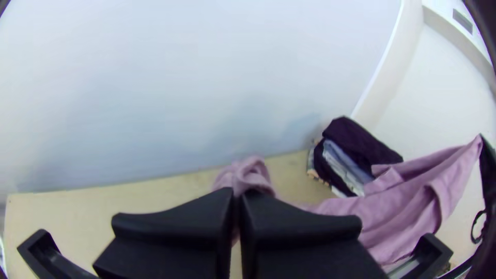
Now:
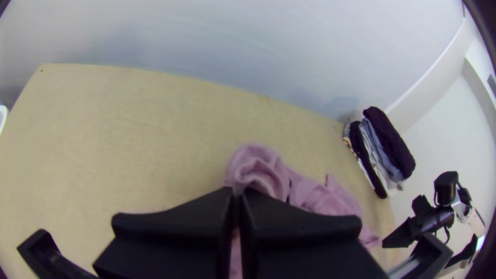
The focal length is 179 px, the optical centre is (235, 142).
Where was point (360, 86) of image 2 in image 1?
[315, 98]
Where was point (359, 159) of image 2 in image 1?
[333, 187]
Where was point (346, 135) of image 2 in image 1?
[311, 166]
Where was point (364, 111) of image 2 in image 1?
[324, 132]
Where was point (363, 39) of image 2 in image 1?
[293, 49]
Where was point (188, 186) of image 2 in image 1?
out of view
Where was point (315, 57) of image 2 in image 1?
[240, 100]
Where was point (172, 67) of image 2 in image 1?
[102, 170]
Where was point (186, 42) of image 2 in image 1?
[100, 147]
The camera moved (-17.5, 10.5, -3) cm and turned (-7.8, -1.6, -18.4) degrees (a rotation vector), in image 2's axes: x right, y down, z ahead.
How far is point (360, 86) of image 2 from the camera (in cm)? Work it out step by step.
Same point in image 1: (315, 98)
Lens distortion: too large to triangulate
Depth ≈ 59.0 cm
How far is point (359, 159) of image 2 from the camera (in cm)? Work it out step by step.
Same point in image 1: (333, 187)
Lens distortion: too large to triangulate
Depth ≈ 52.7 cm
